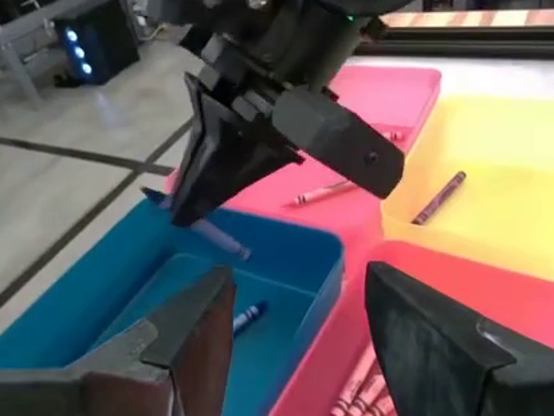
**How much do the fingers need to go left or right to get in line with the yellow tray located at column 513, row 223, in m? Format: JSON Use signs: + is left.**
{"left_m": -0.20}

**How much do the fingers need to go left or right to get in line with the purple crayon located at column 444, row 195, in m? Format: JSON Positive means left.**
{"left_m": -0.16}

**How much do the fingers need to go left or right to get in line with the blue tray located at column 149, row 258, in m? Format: JSON Use signs: + is left.**
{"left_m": 0.11}

**How much do the fingers need to go left or right to get in line with the pink tray located at column 539, row 306, in m? Format: JSON Positive means left.**
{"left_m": -0.15}

